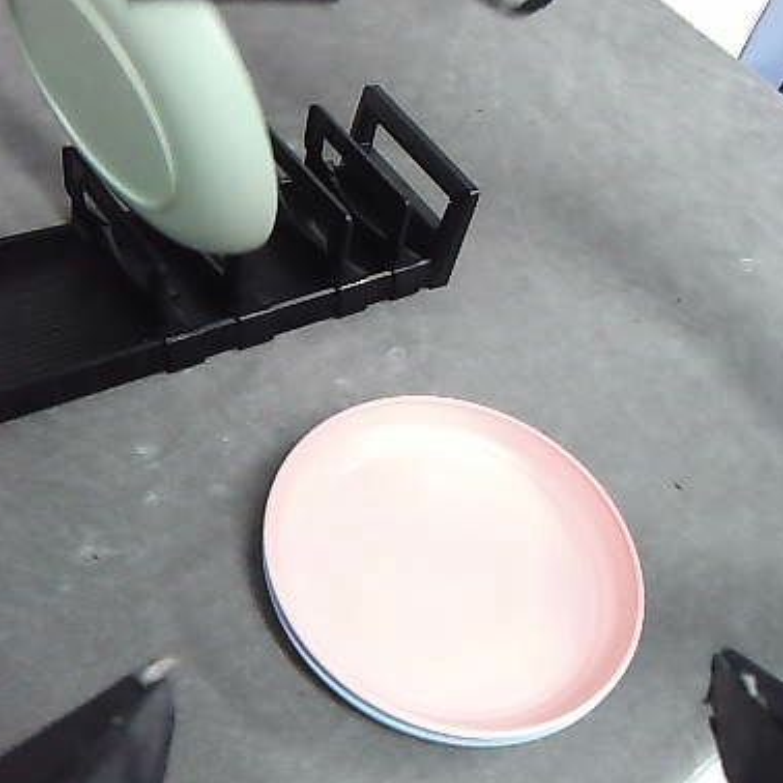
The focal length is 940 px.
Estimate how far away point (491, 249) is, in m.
0.698
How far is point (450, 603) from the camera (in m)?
0.491
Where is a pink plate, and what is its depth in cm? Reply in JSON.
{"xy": [454, 566], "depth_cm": 50.7}
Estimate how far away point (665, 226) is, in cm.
78.3
